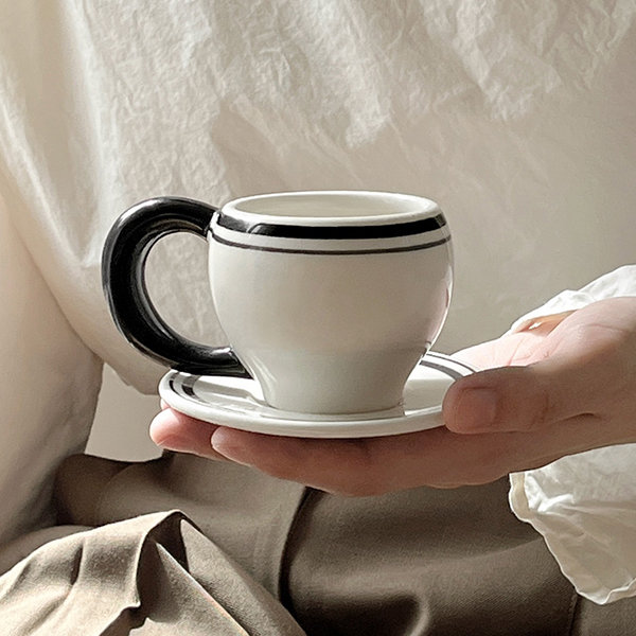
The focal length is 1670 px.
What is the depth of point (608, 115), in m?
0.799
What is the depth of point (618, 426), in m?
0.640
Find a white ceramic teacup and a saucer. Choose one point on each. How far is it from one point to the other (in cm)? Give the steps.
White ceramic teacup: at (297, 293), depth: about 57.6 cm
Saucer: at (305, 425), depth: about 57.3 cm
Gap in the image plane: about 4.6 cm
Depth gap = 57.6 - 57.3 = 0.3 cm
Total distance = sqrt(gap in the image plane^2 + depth gap^2) = sqrt(4.6^2 + 0.3^2) = 4.6 cm
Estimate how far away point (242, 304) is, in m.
0.592
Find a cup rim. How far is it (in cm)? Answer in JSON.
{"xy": [367, 196], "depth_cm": 62.6}
